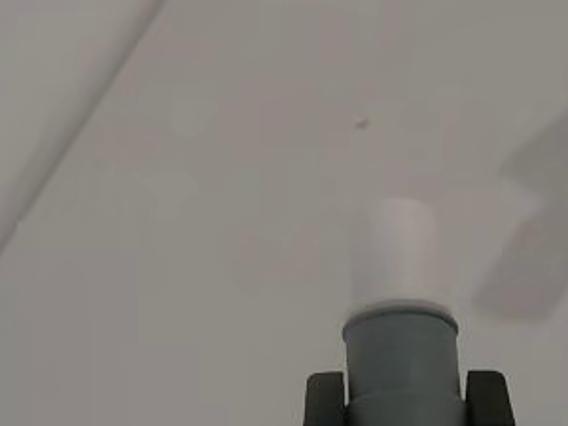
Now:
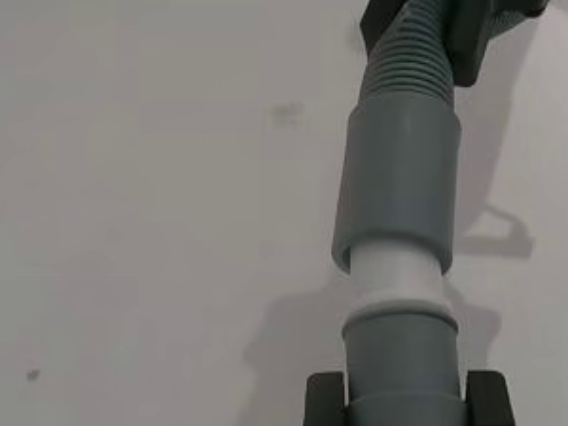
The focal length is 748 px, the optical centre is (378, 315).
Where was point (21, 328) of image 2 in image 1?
[366, 92]
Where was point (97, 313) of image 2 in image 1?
[436, 92]
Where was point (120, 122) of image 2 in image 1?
out of view
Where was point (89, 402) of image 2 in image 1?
[417, 163]
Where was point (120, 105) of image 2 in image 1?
out of view
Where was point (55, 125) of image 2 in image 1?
out of view
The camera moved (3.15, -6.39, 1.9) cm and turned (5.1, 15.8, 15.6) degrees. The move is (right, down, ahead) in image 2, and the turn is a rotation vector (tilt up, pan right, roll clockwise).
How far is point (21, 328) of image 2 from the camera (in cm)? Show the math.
In image 1: (366, 92)
Lens distortion: small
With the camera's turn undone = (366, 92) rotated by (-5.1, -15.8, -15.6) degrees = (105, 193)
Parallax in y = 193 - 328 = -135 px
Pixels from centre = 193 - 315 = -122 px
Depth = (focal length * move down - pixels from centre * move ahead) / parallax = (748 * (-6.39) - (-122) * 1.9) / (-135) = (-4779.72 - (-231.8)) / (-135) = -4547.92 / (-135) = 33.7 cm
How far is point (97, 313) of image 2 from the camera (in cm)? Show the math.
In image 1: (436, 92)
Lens distortion: small
With the camera's turn undone = (436, 92) rotated by (-5.1, -15.8, -15.6) degrees = (177, 178)
Parallax in y = 178 - 313 = -135 px
Pixels from centre = 178 - 315 = -137 px
Depth = (focal length * move down - pixels from centre * move ahead) / parallax = (748 * (-6.39) - (-137) * 1.9) / (-135) = (-4779.72 - (-260.3)) / (-135) = -4519.42 / (-135) = 33.5 cm
